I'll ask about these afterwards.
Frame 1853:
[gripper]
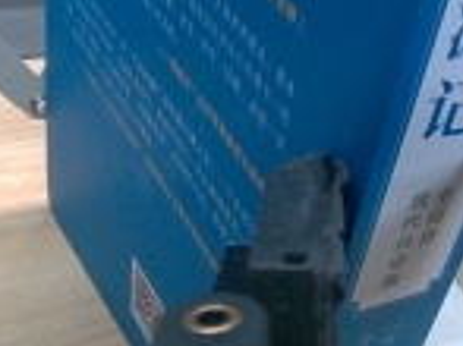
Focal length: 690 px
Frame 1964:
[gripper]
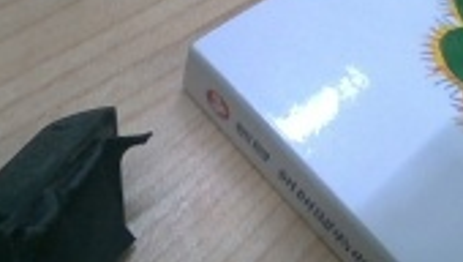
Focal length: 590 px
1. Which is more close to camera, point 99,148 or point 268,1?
point 99,148
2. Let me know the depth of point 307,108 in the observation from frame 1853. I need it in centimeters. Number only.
10.5
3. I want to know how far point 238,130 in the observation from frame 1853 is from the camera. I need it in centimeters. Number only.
12.9
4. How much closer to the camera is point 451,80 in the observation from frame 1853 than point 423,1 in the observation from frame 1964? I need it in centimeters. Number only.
4.3
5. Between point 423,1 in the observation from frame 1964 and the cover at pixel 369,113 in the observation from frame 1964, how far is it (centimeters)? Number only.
3.3
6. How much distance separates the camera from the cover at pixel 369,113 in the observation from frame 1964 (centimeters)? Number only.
10.8
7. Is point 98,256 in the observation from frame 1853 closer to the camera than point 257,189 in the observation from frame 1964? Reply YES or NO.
NO
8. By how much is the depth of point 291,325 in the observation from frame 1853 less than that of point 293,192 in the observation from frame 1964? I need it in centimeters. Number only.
3.7
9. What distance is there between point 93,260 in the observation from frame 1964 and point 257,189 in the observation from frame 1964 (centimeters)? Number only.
4.3
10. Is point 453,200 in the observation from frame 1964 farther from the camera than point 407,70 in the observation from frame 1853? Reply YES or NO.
YES
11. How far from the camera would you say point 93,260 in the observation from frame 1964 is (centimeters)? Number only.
8.0
